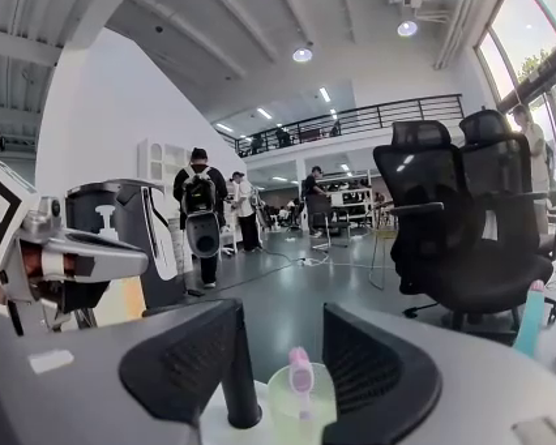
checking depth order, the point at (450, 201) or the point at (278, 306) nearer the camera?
The point at (450, 201).
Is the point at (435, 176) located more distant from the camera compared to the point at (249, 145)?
No.
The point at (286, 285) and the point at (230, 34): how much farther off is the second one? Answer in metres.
Approx. 2.06 m.
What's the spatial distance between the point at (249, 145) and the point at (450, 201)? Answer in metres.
Approx. 6.78 m.
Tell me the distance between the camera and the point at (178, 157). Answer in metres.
Approx. 2.78 m.
